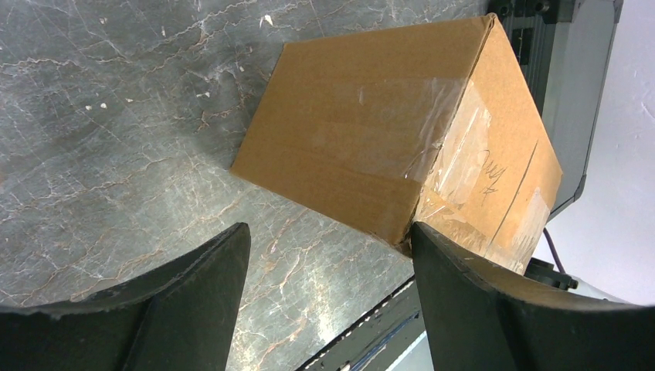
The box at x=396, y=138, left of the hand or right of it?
Right for the box at x=396, y=138.
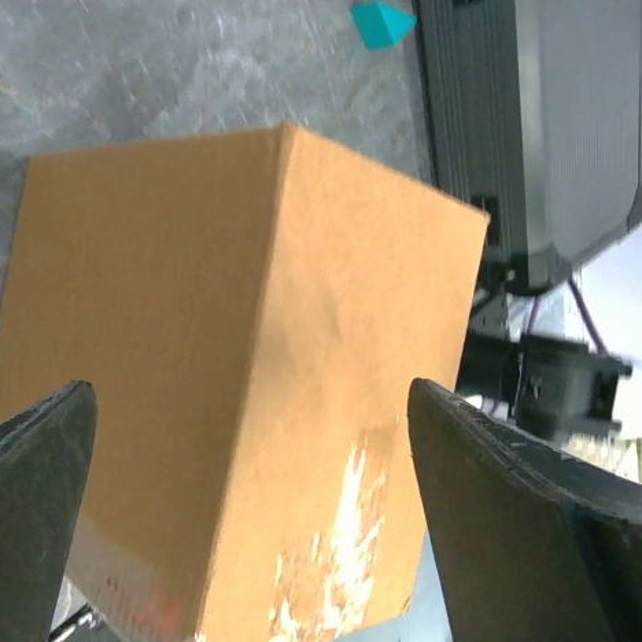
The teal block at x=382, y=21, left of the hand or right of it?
Right for the teal block at x=382, y=21.
